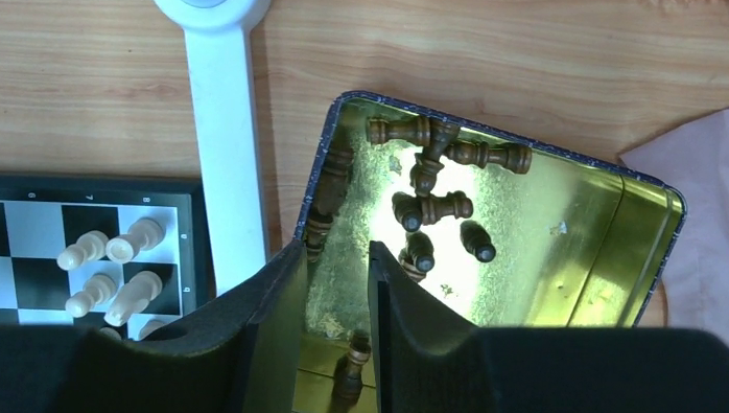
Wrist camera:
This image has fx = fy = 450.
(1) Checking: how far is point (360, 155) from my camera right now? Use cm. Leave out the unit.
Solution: 24.8
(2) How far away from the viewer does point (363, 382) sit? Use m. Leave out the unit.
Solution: 0.273
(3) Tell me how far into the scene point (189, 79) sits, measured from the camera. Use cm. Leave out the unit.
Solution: 24.1
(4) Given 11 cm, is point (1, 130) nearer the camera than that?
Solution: No
